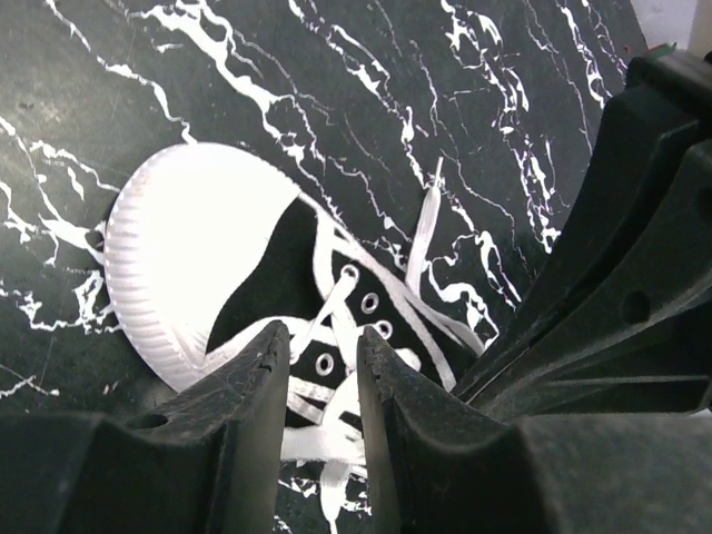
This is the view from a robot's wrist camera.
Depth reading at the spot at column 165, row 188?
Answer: 0.162 m.
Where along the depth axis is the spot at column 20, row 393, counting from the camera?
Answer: 0.163 m.
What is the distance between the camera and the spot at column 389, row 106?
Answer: 0.277 m.
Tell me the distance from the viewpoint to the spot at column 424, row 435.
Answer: 0.061 m.
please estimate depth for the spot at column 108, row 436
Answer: 0.036 m.
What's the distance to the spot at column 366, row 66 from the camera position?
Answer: 0.266 m.
